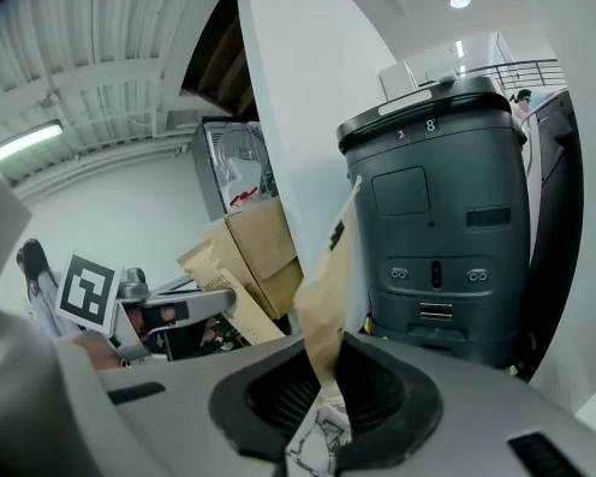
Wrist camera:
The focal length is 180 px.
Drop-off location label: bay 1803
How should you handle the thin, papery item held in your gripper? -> Grip gently so it doesn't crumple or tear.
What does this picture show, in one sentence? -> A wide-angle view from a gripper holding a crumpled tan and white item, with a big dark bin and some cardboard in a white-walled room.
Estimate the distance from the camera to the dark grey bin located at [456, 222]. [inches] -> 13.8 inches
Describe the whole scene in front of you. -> A gripper in the foreground holds a thin tan, paper-like item between its dark jaws. Behind it, a large dark grey bin stands on the right, with brown cardboard and a white square marker on the left. The room has white walls and a pale ceiling with a bright strip light.
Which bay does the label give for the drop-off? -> Bay 1803
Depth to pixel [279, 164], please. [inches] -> 25.5 inches
